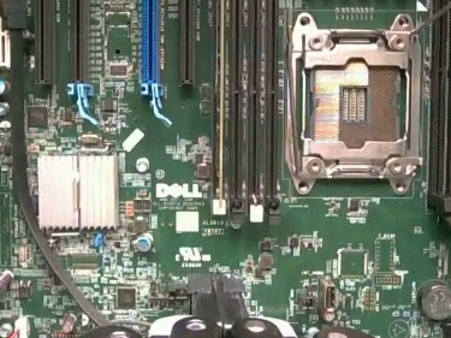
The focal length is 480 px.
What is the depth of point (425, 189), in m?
0.27
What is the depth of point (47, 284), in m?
0.28
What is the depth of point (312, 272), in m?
0.28
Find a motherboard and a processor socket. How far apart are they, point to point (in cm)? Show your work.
Motherboard: pixel (250, 110), depth ~ 26.9 cm
Processor socket: pixel (354, 77), depth ~ 26.8 cm
Difference in the image plane ~ 6.2 cm
Depth difference = 26.9 - 26.8 = 0.1 cm
Straight-line distance = sqrt(difference in the image plane**2 + depth difference**2) = sqrt(6.2**2 + 0.1**2) = 6.2 cm
